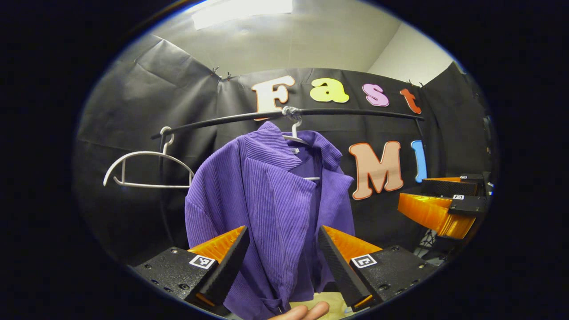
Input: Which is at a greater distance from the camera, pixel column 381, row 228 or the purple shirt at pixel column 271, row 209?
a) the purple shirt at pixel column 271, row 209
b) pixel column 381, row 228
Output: b)
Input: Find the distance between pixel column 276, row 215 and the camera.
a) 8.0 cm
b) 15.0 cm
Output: b)
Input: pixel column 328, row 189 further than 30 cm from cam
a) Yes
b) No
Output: b)
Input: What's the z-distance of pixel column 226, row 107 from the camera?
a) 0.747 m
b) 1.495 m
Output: a)
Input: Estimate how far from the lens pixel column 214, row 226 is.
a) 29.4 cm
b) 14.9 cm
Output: b)
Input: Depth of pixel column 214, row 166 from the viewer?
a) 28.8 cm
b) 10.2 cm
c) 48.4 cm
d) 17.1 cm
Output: d)
